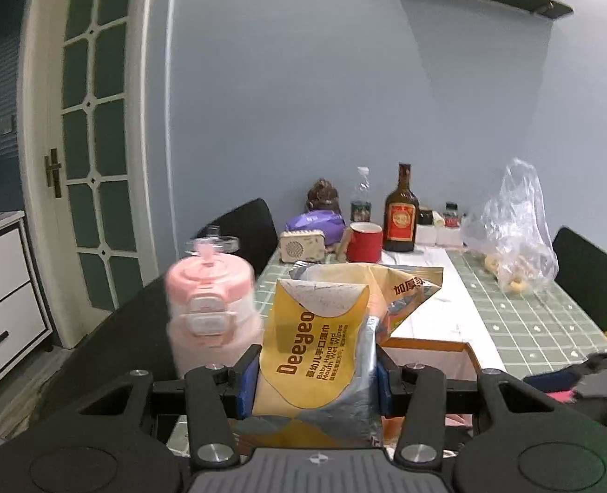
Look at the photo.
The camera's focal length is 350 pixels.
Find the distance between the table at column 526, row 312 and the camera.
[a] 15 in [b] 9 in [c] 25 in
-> c
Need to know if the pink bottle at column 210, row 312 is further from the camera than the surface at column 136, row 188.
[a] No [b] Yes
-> a
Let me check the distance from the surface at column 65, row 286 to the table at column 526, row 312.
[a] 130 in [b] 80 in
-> b
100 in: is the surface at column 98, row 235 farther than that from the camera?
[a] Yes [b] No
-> b
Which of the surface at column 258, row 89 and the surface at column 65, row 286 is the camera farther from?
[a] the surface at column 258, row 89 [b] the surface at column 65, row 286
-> b
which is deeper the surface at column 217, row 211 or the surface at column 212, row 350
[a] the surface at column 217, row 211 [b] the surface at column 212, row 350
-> a
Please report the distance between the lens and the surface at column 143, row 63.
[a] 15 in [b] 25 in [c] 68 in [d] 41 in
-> d
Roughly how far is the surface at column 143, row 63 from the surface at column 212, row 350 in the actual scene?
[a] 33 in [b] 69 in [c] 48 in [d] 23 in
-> c
